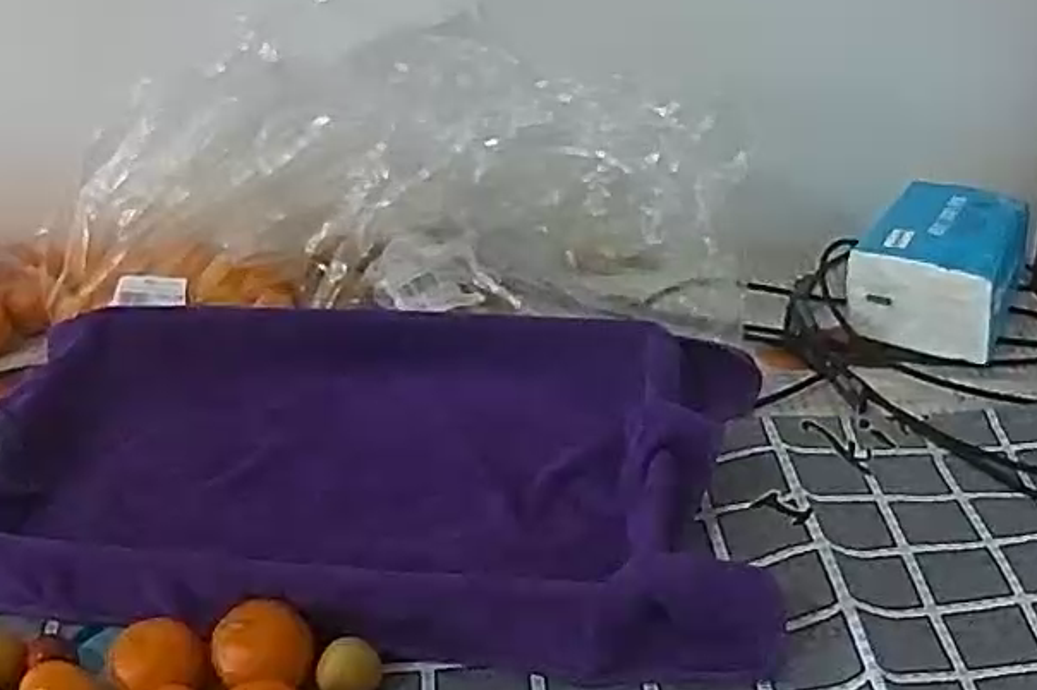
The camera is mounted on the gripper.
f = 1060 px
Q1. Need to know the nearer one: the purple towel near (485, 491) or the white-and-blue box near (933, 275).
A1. The purple towel is nearer.

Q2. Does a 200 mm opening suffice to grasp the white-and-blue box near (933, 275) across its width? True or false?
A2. True

